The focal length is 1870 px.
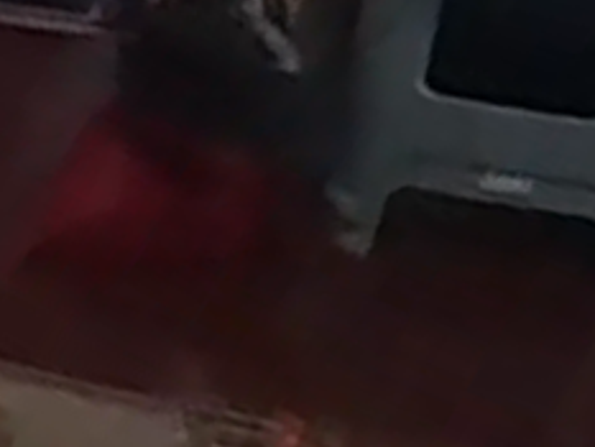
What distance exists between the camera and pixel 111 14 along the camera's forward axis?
241.3 cm

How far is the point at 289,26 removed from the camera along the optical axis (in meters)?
2.09

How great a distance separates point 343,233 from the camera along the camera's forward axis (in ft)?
7.18

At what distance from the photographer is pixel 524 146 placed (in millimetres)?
2145

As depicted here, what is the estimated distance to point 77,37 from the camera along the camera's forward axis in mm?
2445

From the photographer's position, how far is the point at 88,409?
3.225 ft

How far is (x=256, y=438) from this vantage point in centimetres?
99.7

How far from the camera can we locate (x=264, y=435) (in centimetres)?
99.9

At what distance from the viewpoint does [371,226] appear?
7.141ft
